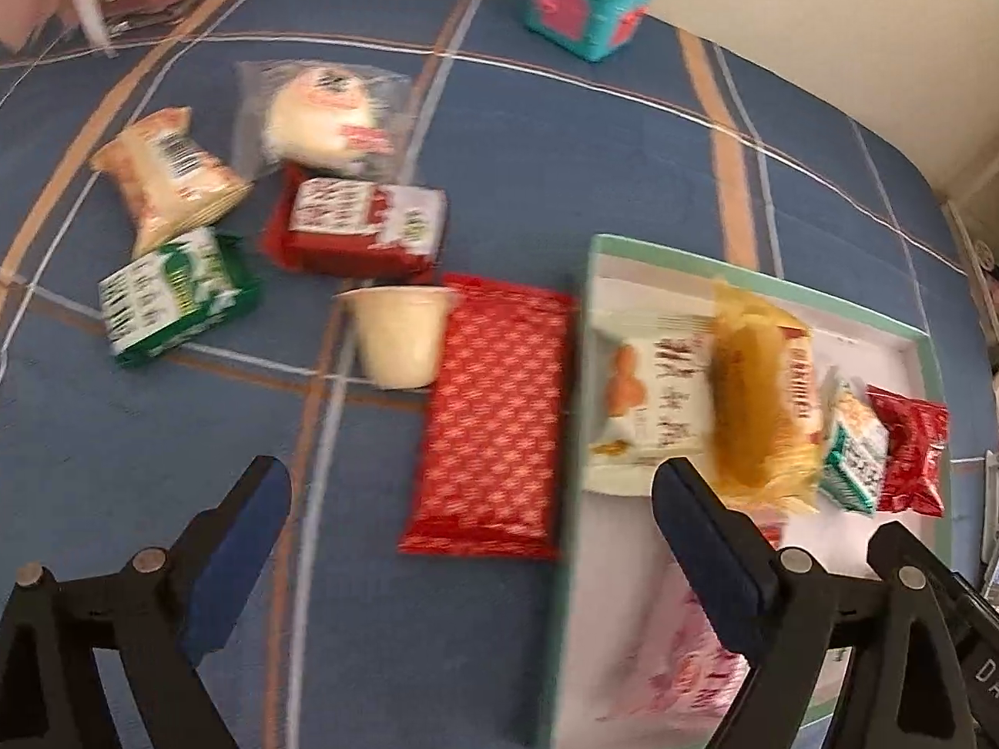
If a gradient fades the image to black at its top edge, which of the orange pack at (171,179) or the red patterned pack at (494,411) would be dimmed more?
the orange pack
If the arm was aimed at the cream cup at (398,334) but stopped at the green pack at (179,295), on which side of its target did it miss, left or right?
left
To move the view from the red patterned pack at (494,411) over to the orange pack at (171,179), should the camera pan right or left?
left
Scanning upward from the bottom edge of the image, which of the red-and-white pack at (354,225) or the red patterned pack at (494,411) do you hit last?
the red-and-white pack
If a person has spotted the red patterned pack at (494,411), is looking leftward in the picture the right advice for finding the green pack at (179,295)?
yes
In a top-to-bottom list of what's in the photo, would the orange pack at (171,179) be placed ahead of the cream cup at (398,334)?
yes
